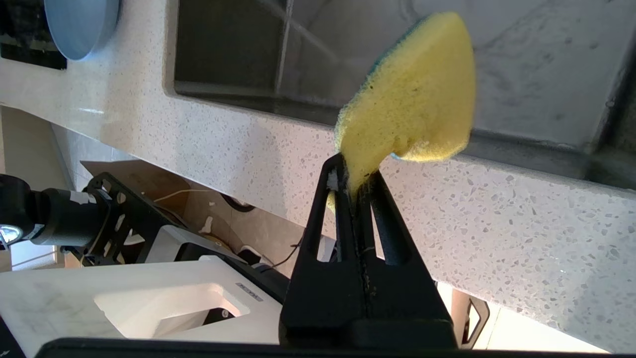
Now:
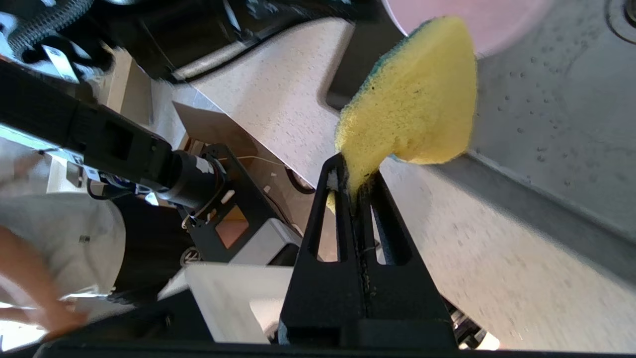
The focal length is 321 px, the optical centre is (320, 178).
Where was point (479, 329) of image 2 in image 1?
hidden
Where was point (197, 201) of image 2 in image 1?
[85, 236]
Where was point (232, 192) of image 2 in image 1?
[123, 216]
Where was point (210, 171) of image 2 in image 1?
[92, 201]
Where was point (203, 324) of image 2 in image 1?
[0, 323]
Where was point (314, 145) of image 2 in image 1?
[174, 136]
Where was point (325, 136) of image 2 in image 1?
[179, 123]
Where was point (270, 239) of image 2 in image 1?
[164, 244]
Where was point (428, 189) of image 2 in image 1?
[272, 135]
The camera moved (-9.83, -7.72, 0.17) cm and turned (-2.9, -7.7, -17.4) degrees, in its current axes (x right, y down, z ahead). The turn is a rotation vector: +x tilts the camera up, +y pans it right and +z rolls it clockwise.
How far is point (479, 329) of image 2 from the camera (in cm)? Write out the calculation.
Same point in image 1: hidden, so can't triangulate
Depth ~ 29.1 cm
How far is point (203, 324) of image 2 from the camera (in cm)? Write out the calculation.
Same point in image 1: (0, 323)
Lens distortion: small
With the camera's turn undone = (0, 323) rotated by (2.9, 7.7, 17.4) degrees = (58, 206)
Shift in x = 58 - 203 = -145 px
Pixels from centre = 58 - 320 = -262 px
Depth = (focal length * move right - pixels from centre * move ahead) / shift = (321 * (-9.83) - (-262) * 0.17) / (-145) = (-3155.43 - (-44.54)) / (-145) = -3110.89 / (-145) = 21.5 cm
